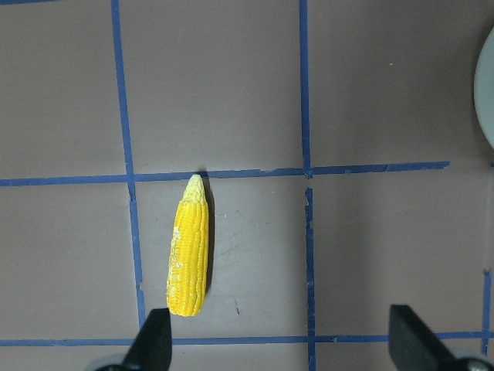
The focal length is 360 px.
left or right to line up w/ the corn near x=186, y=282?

Left, I think.

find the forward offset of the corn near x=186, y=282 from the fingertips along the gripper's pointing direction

11.1 in ahead.

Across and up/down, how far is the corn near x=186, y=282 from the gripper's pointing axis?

Shift 3.7 in left and 3.8 in down.

